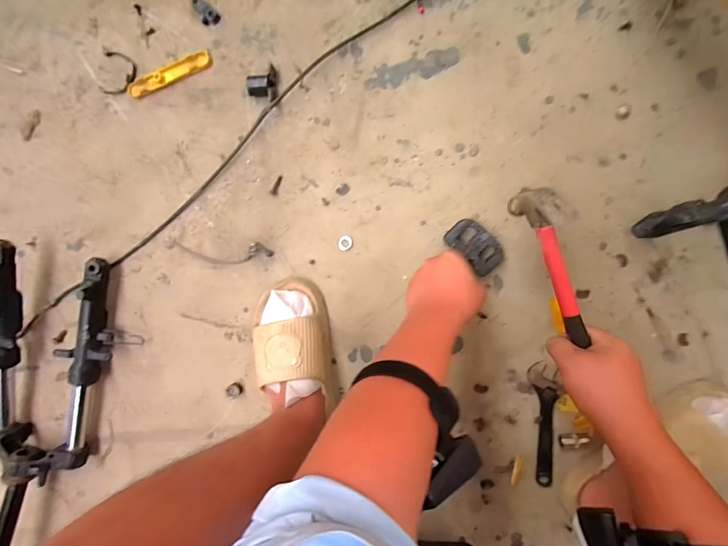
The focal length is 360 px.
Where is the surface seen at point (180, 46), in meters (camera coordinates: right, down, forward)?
(-0.306, -0.379, 0.602)

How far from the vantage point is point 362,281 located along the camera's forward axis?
588 mm

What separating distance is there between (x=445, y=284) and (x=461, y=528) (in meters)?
0.461

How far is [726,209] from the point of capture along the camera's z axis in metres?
0.421

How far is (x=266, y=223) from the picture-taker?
23.62 inches

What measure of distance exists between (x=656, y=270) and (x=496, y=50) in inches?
16.01

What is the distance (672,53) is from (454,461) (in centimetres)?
63.4

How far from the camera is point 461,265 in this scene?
42.4 centimetres

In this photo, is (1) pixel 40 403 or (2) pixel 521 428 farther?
(1) pixel 40 403

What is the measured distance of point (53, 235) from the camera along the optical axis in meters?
0.646

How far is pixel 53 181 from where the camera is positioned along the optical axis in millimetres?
635

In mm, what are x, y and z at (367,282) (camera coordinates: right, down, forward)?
(5, 16, 587)

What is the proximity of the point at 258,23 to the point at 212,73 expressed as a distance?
0.361 ft

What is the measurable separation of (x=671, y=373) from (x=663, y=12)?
525 millimetres

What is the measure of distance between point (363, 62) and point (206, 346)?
536mm

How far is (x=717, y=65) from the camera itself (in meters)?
0.497

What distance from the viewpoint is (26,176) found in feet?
2.126

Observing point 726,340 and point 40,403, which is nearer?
point 726,340

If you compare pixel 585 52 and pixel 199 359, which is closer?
pixel 585 52

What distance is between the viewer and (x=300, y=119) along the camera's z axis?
58.3 cm

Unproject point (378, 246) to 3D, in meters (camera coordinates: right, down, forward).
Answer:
(0.023, -0.042, 0.582)
